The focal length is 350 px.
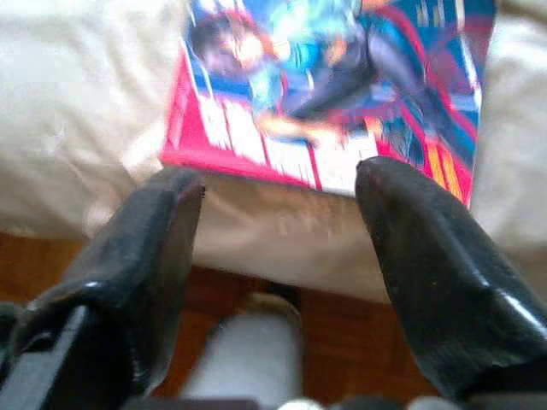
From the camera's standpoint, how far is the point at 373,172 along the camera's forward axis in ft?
0.296

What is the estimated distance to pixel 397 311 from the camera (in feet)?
0.254

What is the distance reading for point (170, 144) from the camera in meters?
0.233

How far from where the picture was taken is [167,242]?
0.213 feet

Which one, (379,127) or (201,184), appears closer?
(201,184)

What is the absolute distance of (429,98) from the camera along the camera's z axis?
9.08 inches

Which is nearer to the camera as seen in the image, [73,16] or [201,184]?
[201,184]

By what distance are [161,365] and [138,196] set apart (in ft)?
0.113

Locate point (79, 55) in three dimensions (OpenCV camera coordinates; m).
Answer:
(-0.140, -0.107, 0.248)

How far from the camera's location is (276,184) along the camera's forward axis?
0.234 metres

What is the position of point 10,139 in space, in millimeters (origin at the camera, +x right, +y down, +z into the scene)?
(-187, -45, 245)

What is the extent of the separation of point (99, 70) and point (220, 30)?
92 millimetres

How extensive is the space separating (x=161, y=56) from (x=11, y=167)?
13.7 centimetres

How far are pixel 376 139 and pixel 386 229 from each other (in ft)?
0.528

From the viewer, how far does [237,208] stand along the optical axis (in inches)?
9.64

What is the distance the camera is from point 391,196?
7.8 cm

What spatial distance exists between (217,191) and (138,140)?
6.7cm

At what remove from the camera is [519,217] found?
23.3cm

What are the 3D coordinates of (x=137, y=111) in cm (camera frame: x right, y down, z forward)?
(-9.6, -6.5, 24.4)

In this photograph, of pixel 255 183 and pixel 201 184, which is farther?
pixel 255 183

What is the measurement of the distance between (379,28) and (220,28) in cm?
11.1
